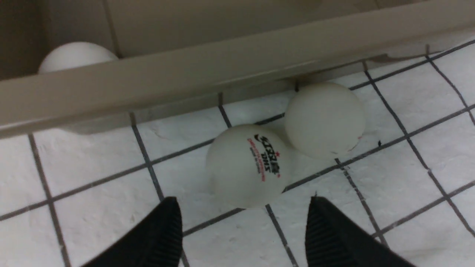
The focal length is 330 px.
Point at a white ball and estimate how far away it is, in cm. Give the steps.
Pixel: (325, 121)
Opposite edges: (284, 120), (365, 120)
Span in the image = 365 - 284 = 81 px
True span ≈ 3.9 cm
Depth = focal length * true span / span in the image = 330 * 3.9 / 81 = 15.9 cm
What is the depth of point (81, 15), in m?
0.200
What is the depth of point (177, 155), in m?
0.177
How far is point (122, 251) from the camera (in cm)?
8.0
